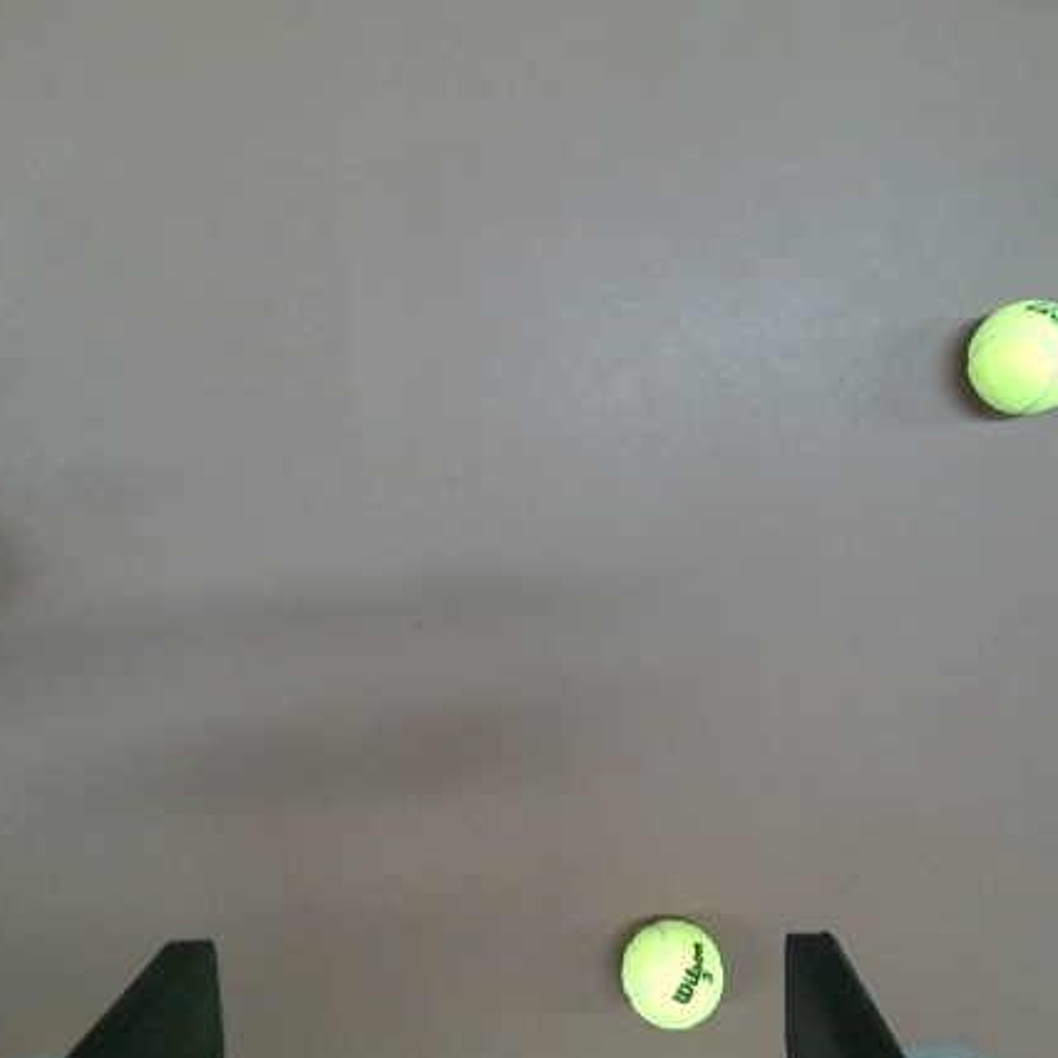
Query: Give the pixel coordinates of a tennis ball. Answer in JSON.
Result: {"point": [671, 972]}
